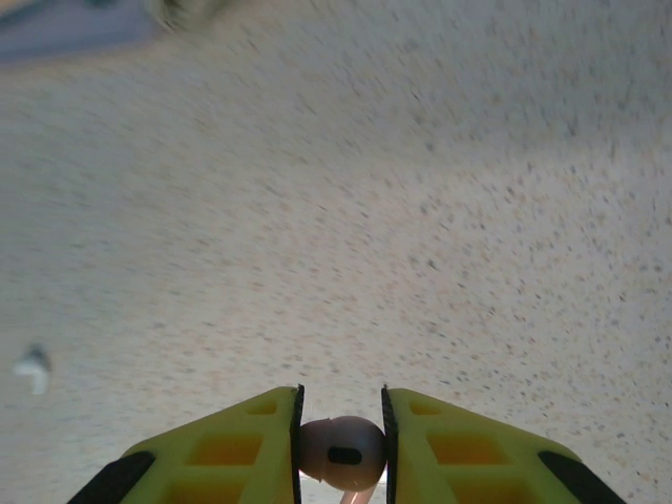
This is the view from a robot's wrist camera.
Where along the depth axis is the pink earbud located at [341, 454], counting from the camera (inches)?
Its depth is about 3.3 inches.
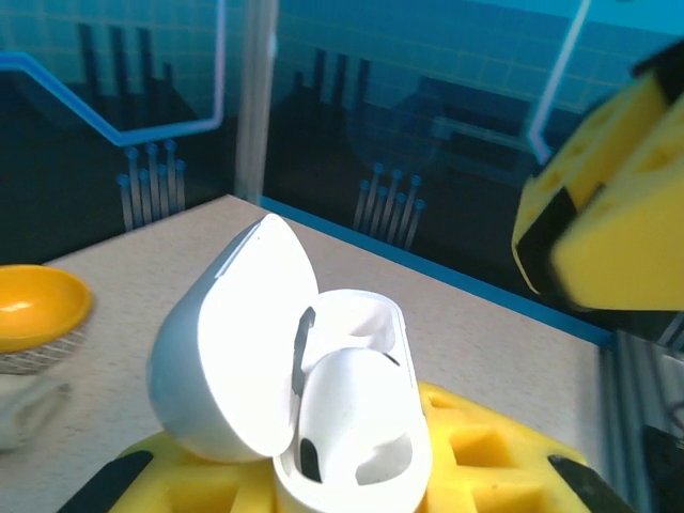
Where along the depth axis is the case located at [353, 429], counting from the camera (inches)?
Its depth is about 2.1 inches.
